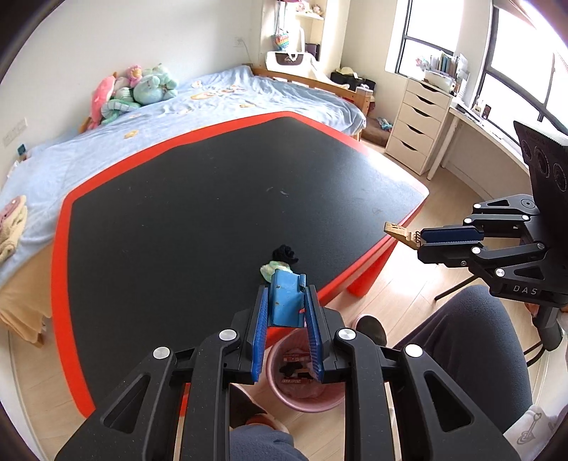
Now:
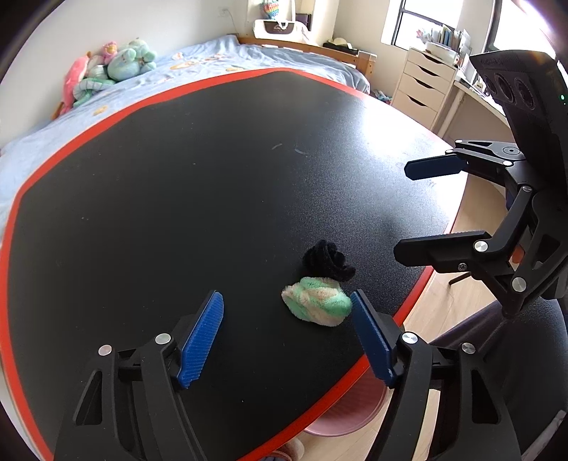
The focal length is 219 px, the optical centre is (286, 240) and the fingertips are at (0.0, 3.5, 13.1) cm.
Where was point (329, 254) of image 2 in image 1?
[285, 251]
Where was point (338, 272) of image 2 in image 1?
[288, 260]
